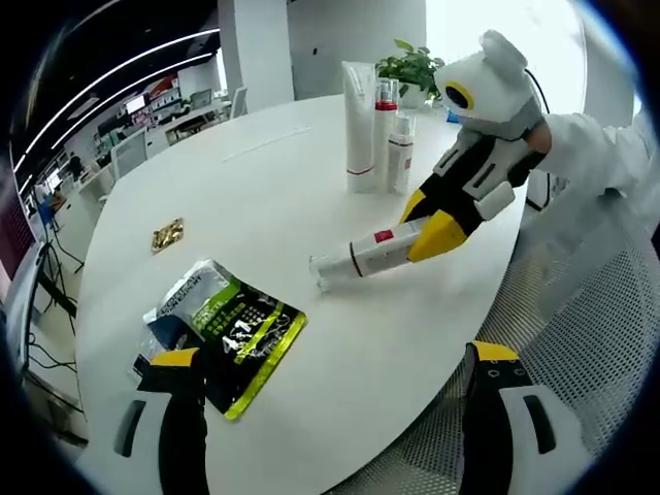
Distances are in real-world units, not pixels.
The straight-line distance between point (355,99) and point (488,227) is 25.1cm.
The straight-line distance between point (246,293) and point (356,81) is 26.5cm.
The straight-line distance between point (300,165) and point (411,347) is 35.8cm.
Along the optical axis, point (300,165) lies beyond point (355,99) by 18.0cm.
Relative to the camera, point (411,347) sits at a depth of 16.5cm.
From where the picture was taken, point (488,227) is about 26.1cm away.
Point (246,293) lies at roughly 20.5cm from the camera.
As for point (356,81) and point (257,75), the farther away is point (257,75).
